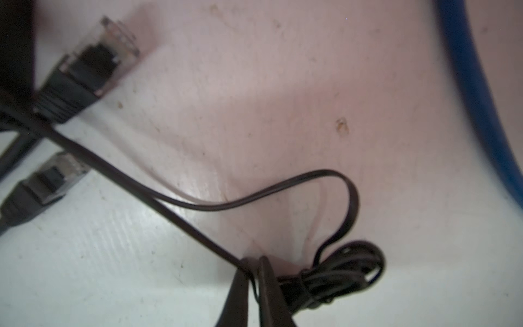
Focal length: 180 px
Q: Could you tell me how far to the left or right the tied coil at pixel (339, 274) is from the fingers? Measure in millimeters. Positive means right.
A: 47
